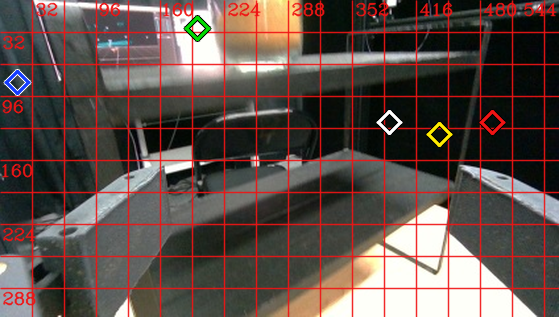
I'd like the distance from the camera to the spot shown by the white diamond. Roughly 1.4 m.
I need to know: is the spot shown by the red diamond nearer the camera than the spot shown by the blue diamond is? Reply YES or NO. YES
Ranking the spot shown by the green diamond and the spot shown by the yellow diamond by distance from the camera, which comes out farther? It would be the spot shown by the green diamond.
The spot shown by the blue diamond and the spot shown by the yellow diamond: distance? The distance is about 2.0 m.
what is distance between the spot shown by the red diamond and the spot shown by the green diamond That's roughly 1.5 m.
